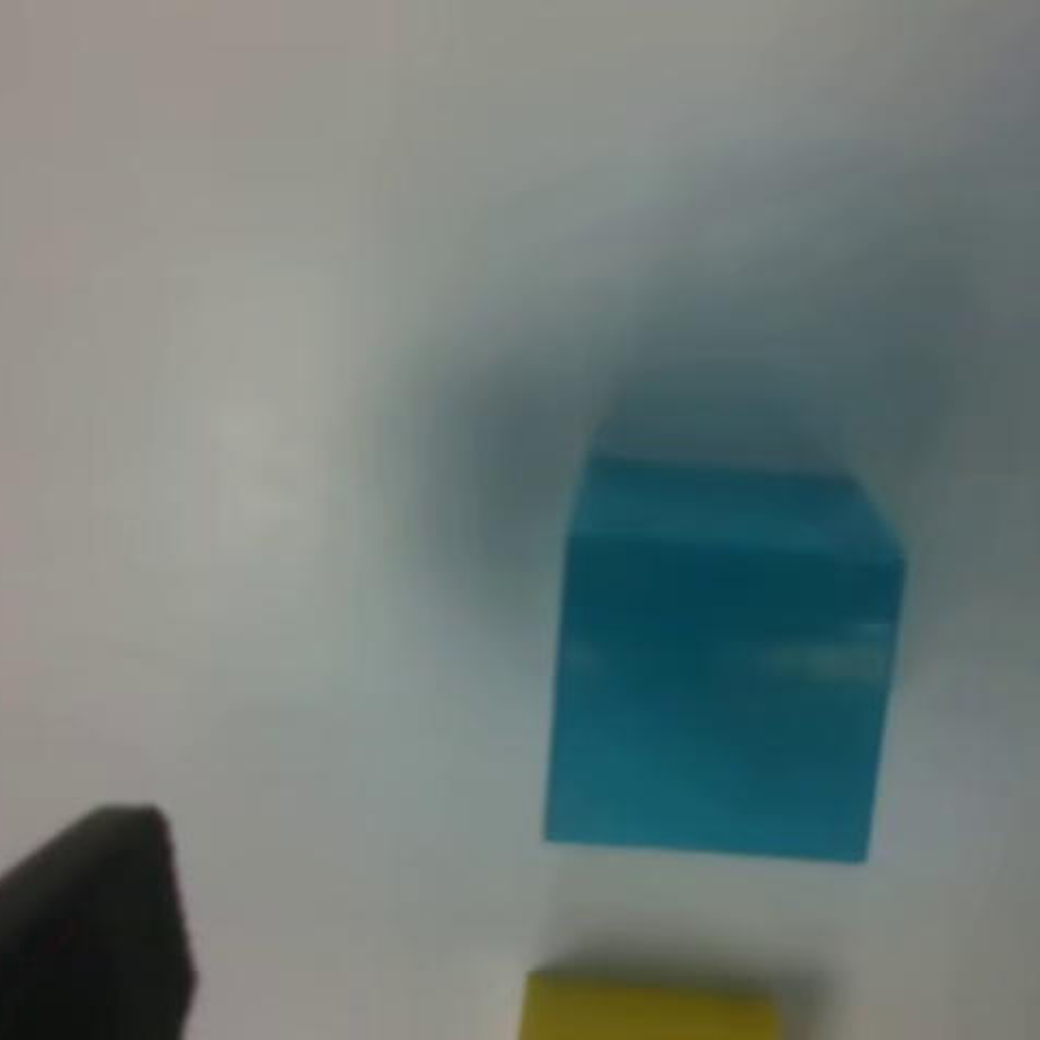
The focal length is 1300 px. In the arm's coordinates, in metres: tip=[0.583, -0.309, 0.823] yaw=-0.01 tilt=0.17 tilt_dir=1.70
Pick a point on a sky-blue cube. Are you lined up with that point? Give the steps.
Sky-blue cube: pixel (726, 659)
Spot straight below the gripper: (667, 718)
Gap right in the image ≈ 0.007 m
Gap up in the image ≈ 0.007 m
Image right, in the arm's axes = (cos(yaw), sin(yaw)) = (cos(-0.01), sin(-0.01)) = (1.000, -0.010)
Image up, in the arm's axes = (-sin(yaw), cos(yaw)) = (0.010, 1.000)
Move = gap right × image right + gap up × image up = 0.007 × (1.000, -0.010) + 0.007 × (0.010, 1.000) = (0.007, 0.007) m
New position = tip + move = (0.583, -0.309) + (0.007, 0.007) = (0.590, -0.302) m
Distance to move = √(0.007² + 0.007²) = 0.010 m
Lined up (within 0.02 m)? 0.010 < 0.02, so yes
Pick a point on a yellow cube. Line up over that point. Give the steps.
Yellow cube: pixel (653, 1010)
Spot straight below the gripper: (667, 718)
Gap right in the image ≈ -0.002 m
Gap up in the image ≈ -0.063 m
Image right, in the arm's axes = (cos(yaw), sin(yaw)) = (cos(-0.01), sin(-0.01)) = (1.000, -0.010)
Image up, in the arm's axes = (-sin(yaw), cos(yaw)) = (0.010, 1.000)
Move = gap right × image right + gap up × image up = -0.002 × (1.000, -0.010) + (-0.063) × (0.010, 1.000) = (-0.003, -0.063) m
New position = tip + move = (0.583, -0.309) + (-0.003, -0.063) = (0.580, -0.372) m
Distance to move = √((-0.003)² + (-0.063)²) = 0.063 m
Already lined up (within 0.02 m)? 0.063 ≥ 0.02, so no
